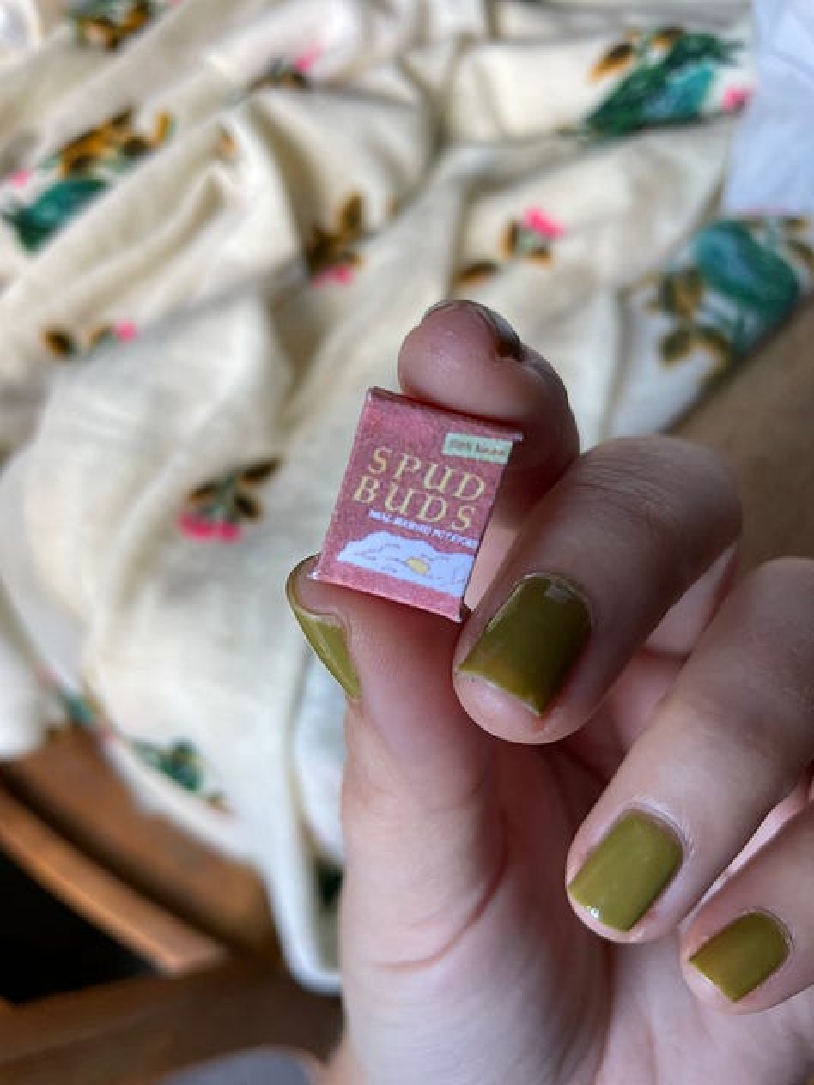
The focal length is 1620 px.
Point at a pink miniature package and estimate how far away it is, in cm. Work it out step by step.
Pixel: (414, 503)
Edge pixels: (385, 596), (445, 411)
Apparent span = √((445 - 385)² + (596 - 411)²) = 194 px
Physical span ≈ 2.1 cm
Distance = focal length · physical span / apparent span = 1620 · 2.1 / 194 = 17.5 cm
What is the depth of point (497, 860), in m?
0.21
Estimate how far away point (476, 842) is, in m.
0.20
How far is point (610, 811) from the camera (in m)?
0.19
